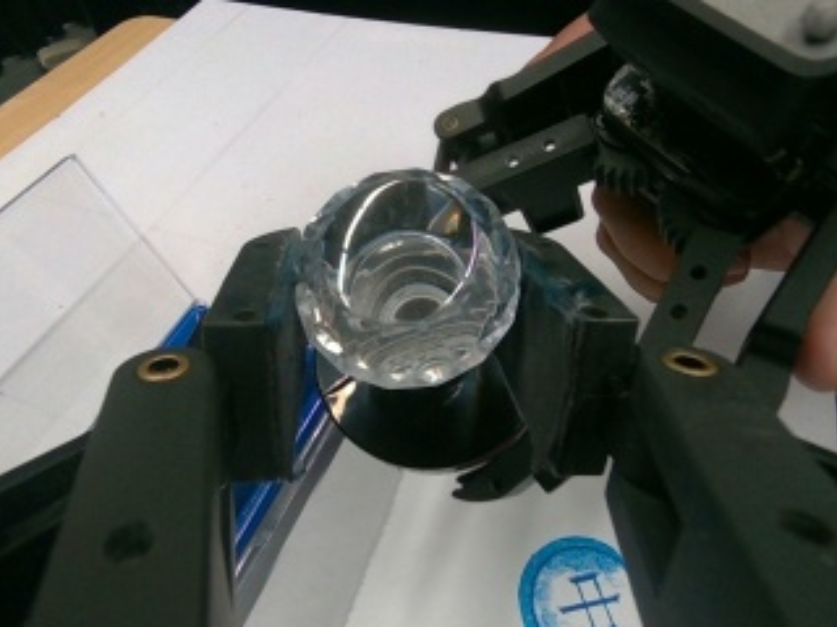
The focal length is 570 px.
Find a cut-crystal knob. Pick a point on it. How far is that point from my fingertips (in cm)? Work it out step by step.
Where the fingertips would meet: pixel (394, 289), depth ≈ 10.8 cm
Cut-crystal knob: pixel (409, 270), depth ≈ 9.5 cm
Forward = object depth - fingertip depth = 9.5 - 10.8 = -1.3 cm
Right of the fingertips ≈ 0.2 cm
Down from the fingertips ≈ -0.3 cm
Distance = sqrt(forward^2 + right^2 + down^2) = sqrt((-1.3)^2 + 0.2^2 + (-0.3)^2) = 1.3 cm
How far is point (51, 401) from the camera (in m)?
0.260
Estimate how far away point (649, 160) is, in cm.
14.1
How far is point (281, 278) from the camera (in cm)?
9.3
